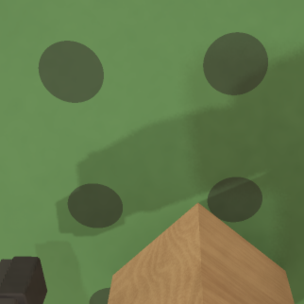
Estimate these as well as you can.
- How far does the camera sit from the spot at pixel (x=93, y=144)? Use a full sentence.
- The spot at pixel (x=93, y=144) lies at roughly 142mm from the camera.
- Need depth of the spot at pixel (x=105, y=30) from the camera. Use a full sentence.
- The photo places the spot at pixel (x=105, y=30) at a depth of 125mm.
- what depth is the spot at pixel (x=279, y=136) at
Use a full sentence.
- The camera depth at the spot at pixel (x=279, y=136) is 137mm.
